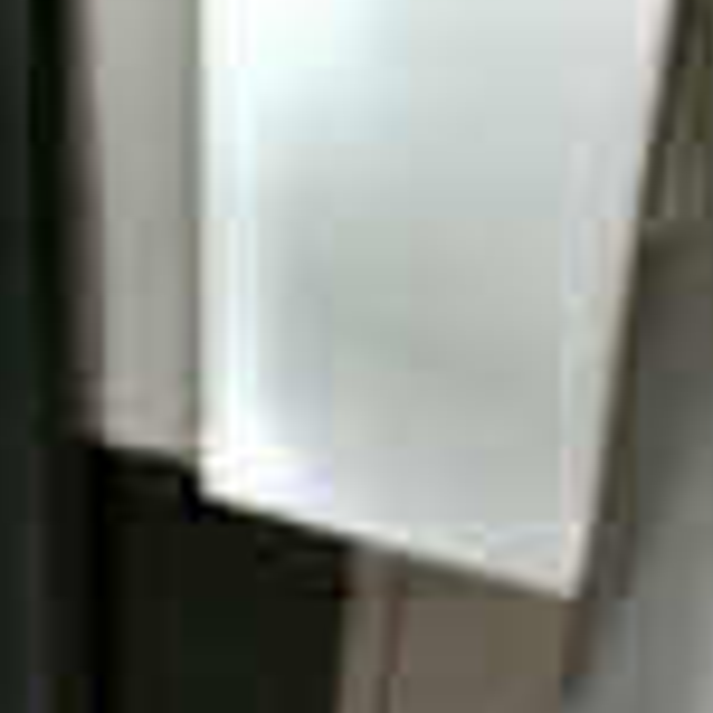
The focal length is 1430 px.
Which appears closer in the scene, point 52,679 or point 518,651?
point 52,679

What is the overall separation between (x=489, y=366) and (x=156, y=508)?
1.64 inches

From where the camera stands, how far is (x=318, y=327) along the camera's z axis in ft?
0.334

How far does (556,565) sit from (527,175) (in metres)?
0.029

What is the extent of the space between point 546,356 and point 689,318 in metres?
0.118

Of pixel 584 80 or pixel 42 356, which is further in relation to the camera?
pixel 42 356

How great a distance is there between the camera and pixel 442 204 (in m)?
0.094

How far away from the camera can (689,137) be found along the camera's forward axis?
0.536 ft

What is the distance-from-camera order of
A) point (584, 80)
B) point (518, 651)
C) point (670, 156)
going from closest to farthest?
point (584, 80)
point (670, 156)
point (518, 651)

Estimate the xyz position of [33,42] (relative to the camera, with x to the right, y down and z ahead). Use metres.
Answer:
(-0.023, -0.022, 0.101)

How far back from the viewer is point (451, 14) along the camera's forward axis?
0.291ft

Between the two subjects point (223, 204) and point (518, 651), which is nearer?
point (223, 204)

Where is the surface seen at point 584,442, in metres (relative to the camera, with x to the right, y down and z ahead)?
(0.016, 0.006, 0.099)

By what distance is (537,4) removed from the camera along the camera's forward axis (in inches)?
3.41

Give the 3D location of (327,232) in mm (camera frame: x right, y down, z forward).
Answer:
(-2, -8, 98)

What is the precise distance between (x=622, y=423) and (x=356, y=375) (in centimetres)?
12.6

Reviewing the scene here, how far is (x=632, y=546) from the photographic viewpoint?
0.750 feet

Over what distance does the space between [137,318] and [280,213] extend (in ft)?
0.061

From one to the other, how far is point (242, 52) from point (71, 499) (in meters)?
0.044

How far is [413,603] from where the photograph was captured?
0.177 meters

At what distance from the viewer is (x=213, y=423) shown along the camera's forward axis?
0.357ft

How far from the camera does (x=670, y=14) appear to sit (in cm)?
8.6

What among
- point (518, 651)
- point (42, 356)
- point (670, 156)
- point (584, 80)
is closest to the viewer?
point (584, 80)
